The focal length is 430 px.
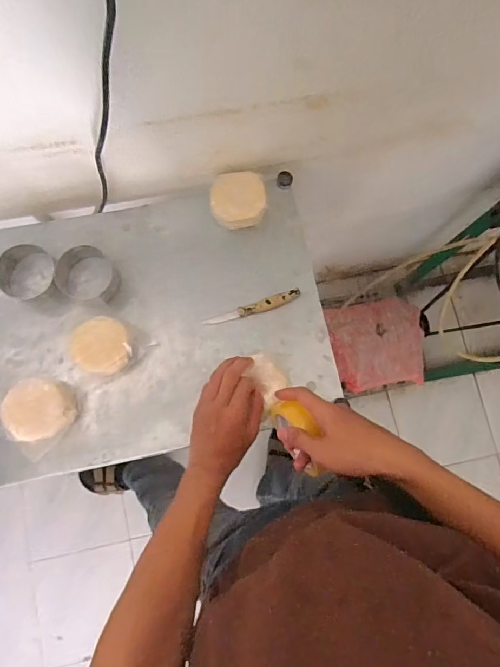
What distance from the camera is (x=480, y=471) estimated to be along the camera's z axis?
1.34 metres

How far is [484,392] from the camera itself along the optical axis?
1.36 meters

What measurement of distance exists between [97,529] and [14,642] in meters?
0.34

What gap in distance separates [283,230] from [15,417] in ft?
1.53

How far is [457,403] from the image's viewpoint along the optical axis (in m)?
1.35

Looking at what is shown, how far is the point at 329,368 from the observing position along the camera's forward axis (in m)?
0.64

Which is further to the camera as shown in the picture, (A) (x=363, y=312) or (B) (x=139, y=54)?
(A) (x=363, y=312)

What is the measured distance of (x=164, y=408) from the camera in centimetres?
62.9

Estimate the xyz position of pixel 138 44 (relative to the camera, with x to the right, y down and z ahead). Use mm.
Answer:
(-123, -318, 468)

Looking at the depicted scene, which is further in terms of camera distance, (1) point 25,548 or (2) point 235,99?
(1) point 25,548

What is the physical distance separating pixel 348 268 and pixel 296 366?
2.424ft

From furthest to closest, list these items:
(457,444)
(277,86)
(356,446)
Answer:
(457,444) > (277,86) > (356,446)

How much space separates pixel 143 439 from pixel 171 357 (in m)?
0.12

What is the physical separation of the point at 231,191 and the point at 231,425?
0.35 meters

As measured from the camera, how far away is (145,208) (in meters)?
0.70

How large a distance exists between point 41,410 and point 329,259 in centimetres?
93.4

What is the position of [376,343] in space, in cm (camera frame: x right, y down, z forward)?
(34.8, 2.8, 117.1)

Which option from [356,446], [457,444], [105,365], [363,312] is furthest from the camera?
[457,444]

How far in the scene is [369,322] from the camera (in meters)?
1.16

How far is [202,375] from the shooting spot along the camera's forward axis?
0.64 meters

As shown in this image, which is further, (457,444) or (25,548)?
(457,444)

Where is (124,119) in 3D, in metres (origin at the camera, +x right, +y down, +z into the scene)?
(-0.156, -0.265, 0.526)

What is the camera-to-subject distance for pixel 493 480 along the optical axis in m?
1.34
